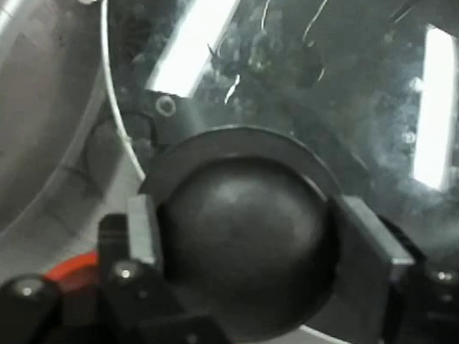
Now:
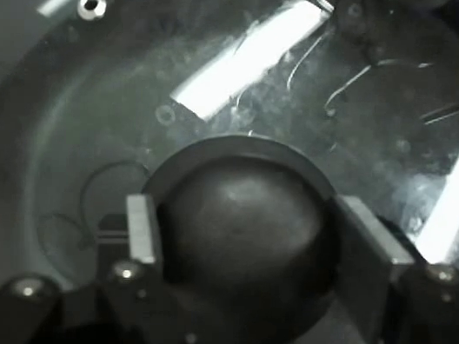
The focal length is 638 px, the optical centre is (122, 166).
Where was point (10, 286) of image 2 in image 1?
on the gripper
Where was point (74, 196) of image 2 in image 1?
[311, 87]
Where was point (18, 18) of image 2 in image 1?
out of view
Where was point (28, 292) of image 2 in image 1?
on the gripper
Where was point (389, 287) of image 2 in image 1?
on the gripper
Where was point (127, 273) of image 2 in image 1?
on the gripper
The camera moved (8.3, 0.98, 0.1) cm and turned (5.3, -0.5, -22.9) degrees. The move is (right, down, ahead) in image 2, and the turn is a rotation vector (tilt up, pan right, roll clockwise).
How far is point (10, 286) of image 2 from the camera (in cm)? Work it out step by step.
In image 1: it moves with the camera, so can't triangulate
Depth ≈ 11.6 cm
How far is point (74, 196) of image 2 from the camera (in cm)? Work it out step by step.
In image 1: (311, 87)
Lens distortion: small
With the camera's turn undone = (311, 87) rotated by (-5.3, 0.5, 22.9) degrees = (321, 225)
Parallax in x = 321 - 74 = 247 px
Pixels from centre = 321 - 122 = 199 px
Depth = (focal length × move right - pixels from centre × move ahead) / parallax = (638 × 8.3 - 199 × 0.1) / 247 = (5295.4 - 19.9) / 247 = 5275.5 / 247 = 21.4 cm
